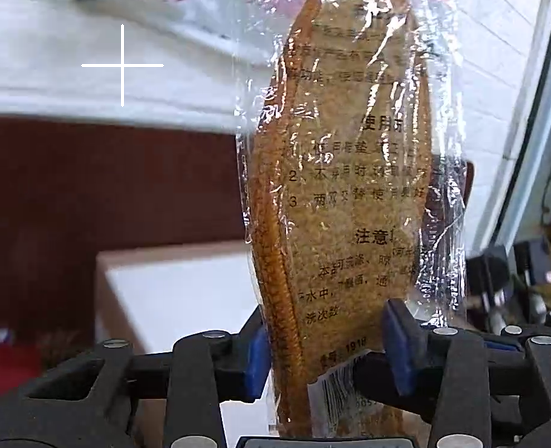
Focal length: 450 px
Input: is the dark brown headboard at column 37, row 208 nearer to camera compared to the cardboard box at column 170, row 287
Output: Yes
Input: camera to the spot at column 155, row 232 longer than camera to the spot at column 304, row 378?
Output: Yes
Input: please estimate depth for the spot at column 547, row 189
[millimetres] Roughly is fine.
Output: Around 1131 mm
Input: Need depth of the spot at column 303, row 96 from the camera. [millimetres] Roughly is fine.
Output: Around 118 mm
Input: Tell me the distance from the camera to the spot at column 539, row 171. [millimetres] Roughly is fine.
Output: Around 1037 mm
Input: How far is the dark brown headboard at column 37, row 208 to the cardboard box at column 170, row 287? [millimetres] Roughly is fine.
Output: Around 150 mm
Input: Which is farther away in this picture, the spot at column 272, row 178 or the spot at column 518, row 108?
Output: The spot at column 518, row 108
